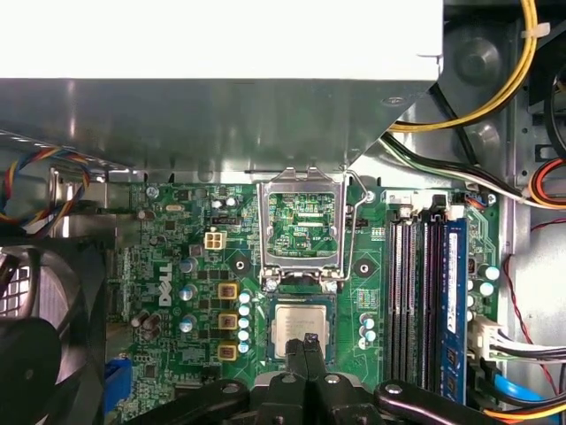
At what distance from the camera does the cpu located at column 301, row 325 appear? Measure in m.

From where the picture was taken, the cpu located at column 301, row 325 is about 0.208m away.

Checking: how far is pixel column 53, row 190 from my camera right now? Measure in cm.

Pixel column 53, row 190 has a depth from the camera of 17.6cm.

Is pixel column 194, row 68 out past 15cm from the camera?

no

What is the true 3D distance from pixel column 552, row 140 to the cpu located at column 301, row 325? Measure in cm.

Between pixel column 552, row 140 and the cpu located at column 301, row 325, the distance is 15.7cm.

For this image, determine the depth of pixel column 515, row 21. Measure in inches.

The camera is separated from pixel column 515, row 21 by 8.5in.

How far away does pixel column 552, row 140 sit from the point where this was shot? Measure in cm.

From where the picture was taken, pixel column 552, row 140 is about 15.5cm away.

